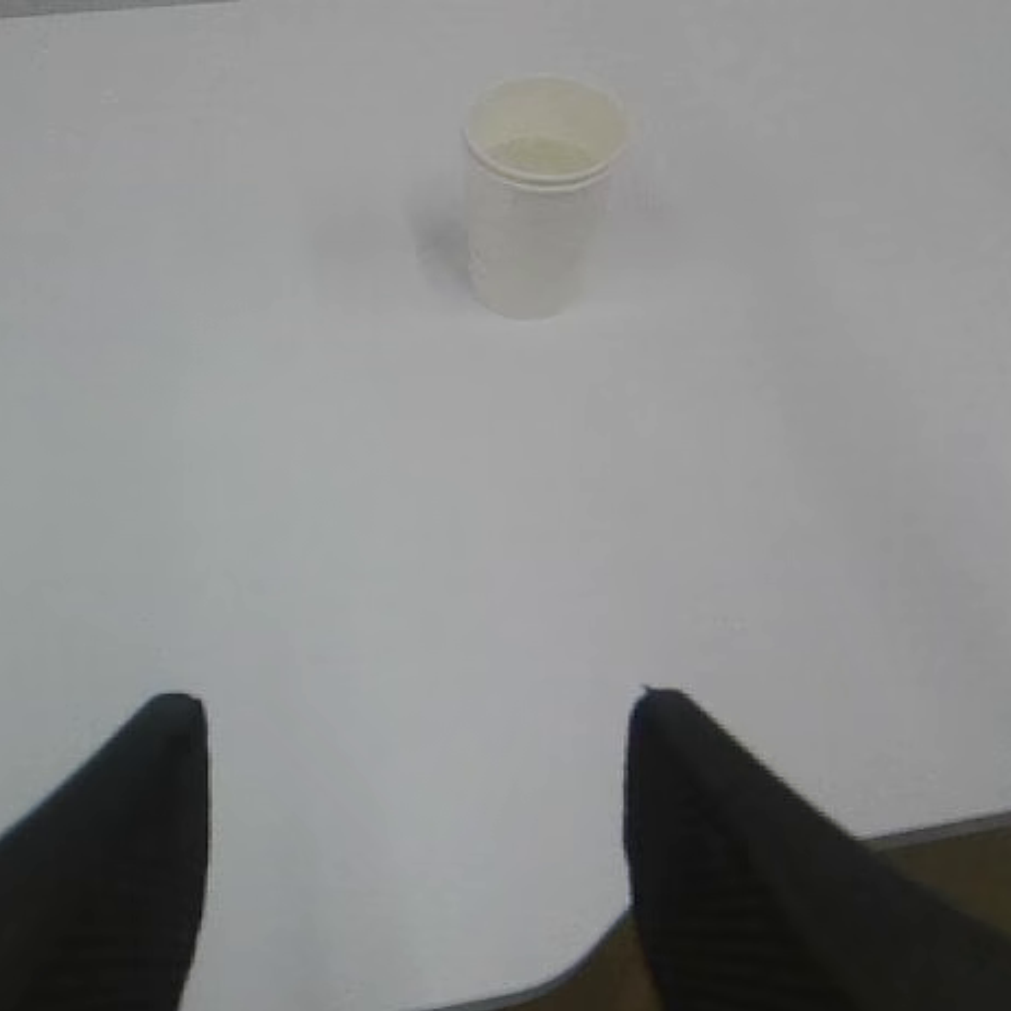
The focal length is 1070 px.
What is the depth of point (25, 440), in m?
0.446
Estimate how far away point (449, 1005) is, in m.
0.318
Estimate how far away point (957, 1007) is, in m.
0.067
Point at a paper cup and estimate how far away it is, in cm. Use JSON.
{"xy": [545, 136], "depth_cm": 47.4}
